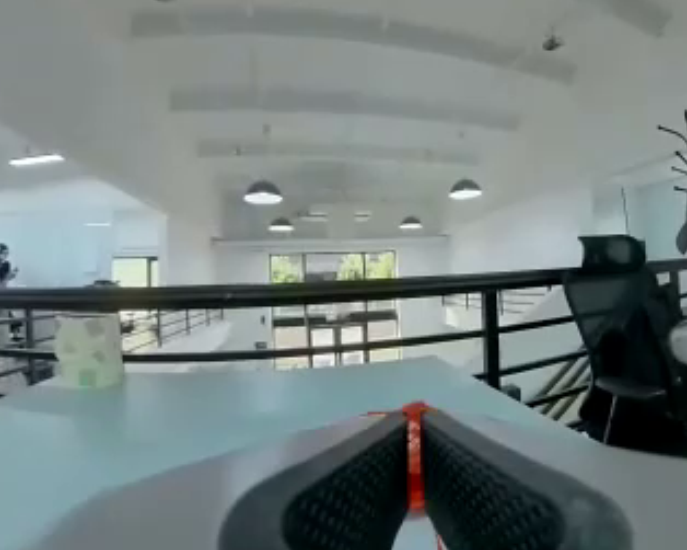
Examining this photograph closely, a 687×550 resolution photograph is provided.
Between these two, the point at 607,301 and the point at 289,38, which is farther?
the point at 289,38

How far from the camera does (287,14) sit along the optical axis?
9.535 ft

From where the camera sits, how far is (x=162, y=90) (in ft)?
12.869

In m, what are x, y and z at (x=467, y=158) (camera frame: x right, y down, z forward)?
(2.232, -2.141, 5.524)

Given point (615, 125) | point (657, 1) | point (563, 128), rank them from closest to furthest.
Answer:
point (657, 1) < point (615, 125) < point (563, 128)

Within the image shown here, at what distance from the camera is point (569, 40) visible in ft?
8.830

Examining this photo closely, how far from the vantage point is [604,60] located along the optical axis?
111.70 inches

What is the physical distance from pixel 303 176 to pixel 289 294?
520.1 cm

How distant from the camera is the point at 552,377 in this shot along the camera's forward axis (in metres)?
2.774

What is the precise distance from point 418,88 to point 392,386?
14.321 ft

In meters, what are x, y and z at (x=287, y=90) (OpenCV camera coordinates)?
(-0.839, -2.506, 4.193)

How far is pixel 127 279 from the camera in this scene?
518.5cm

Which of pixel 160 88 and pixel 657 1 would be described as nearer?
pixel 657 1

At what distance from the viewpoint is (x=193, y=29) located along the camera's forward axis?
2836 millimetres

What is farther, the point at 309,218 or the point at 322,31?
the point at 309,218

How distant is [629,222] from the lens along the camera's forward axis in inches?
157.11

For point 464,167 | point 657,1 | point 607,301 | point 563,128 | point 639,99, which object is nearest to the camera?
point 607,301

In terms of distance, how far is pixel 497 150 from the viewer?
5.140 metres

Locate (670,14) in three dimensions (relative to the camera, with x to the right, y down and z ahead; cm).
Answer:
(326.8, -270.5, 174.3)

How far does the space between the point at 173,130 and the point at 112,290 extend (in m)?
4.647

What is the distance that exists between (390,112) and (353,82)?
731mm

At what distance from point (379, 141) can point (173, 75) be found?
3220 mm

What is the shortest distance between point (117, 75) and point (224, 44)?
1267mm
